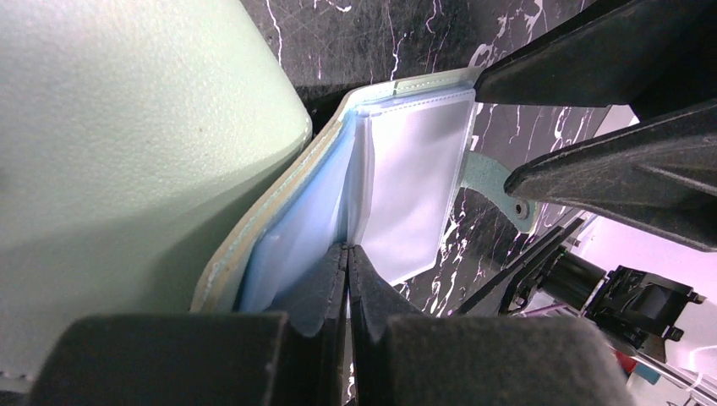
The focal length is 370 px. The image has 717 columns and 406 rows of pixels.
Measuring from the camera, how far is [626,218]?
0.126 metres

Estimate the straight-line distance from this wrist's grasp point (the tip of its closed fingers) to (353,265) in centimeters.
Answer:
3.6

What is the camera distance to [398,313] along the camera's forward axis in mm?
79

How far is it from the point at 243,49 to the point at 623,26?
0.134m

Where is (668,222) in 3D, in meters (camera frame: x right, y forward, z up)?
(0.112, 0.127, -0.005)

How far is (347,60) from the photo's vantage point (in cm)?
11.1

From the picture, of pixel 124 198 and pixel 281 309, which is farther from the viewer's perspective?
pixel 281 309

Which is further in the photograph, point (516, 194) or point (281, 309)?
point (516, 194)

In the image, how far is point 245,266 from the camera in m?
0.078

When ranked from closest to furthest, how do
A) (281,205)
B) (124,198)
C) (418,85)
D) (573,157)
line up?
(124,198) → (281,205) → (573,157) → (418,85)

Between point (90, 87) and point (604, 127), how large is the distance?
1.390 ft

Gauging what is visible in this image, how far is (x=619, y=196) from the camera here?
124mm

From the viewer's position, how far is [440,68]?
0.144 m

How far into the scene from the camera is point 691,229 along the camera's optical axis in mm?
127

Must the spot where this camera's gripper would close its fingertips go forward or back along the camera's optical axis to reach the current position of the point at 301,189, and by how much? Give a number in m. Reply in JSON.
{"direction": "back", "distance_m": 0.060}

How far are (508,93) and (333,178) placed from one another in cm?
8.8

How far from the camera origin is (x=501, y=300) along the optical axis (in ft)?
1.405

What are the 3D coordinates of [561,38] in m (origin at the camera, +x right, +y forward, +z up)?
(0.075, 0.130, 0.060)

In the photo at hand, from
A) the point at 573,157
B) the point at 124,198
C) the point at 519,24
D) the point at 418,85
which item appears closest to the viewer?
the point at 124,198

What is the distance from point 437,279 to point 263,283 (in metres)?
0.185

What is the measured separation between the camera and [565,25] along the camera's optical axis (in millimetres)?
132

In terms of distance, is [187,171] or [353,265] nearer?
[187,171]

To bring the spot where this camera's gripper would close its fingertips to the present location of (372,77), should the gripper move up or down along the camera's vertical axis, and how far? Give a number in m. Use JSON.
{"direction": "up", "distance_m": 0.060}

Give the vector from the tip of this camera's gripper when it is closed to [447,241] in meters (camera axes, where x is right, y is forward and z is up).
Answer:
(0.062, 0.079, -0.004)

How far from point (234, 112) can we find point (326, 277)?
0.175 feet

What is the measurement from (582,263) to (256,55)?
1.632 ft

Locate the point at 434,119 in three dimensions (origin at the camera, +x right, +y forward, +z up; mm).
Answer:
(31, 139, 33)
